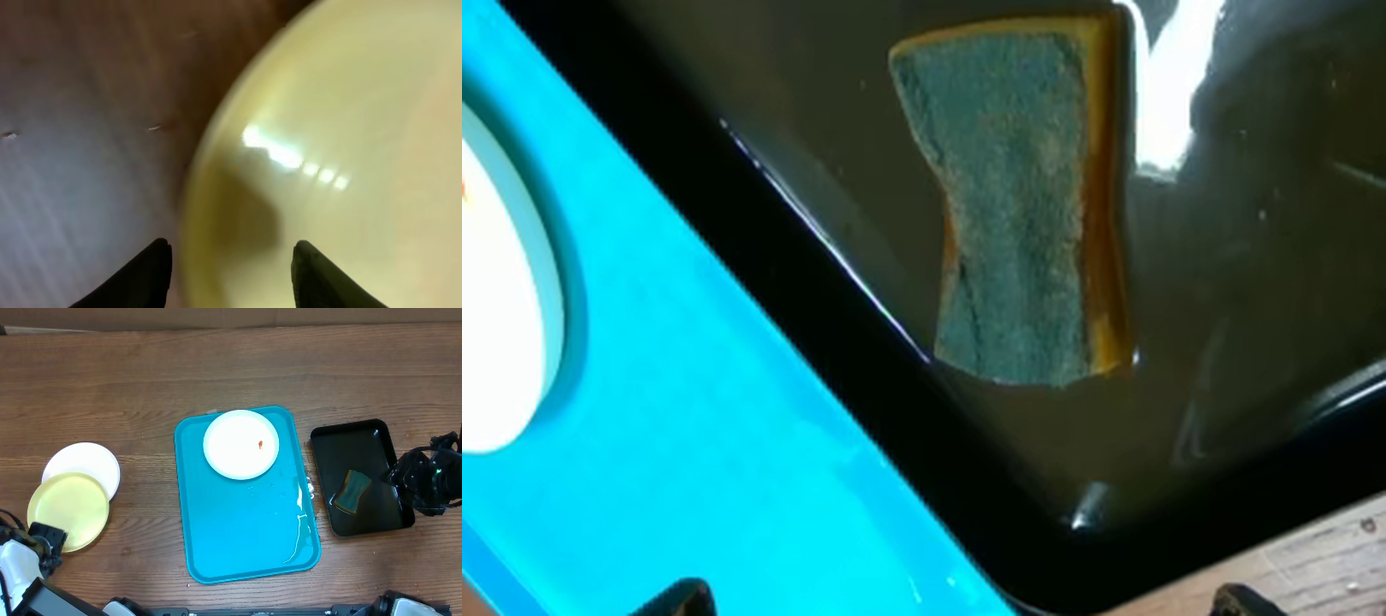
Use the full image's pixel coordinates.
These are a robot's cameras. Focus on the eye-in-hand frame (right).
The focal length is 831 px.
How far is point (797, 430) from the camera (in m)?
0.315
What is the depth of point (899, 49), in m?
0.209
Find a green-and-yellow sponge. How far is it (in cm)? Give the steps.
Position in the image: (1020, 190)
Endpoints: (1002, 18), (1044, 384)
Size in the image = √((1044 − 1002)² + (384 − 18)²) = 368 px
Real size ≈ 9.5 cm
Depth = focal length × real size ÷ size in the image = 831 × 9.5 ÷ 368 = 21.5 cm
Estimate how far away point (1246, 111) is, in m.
0.201
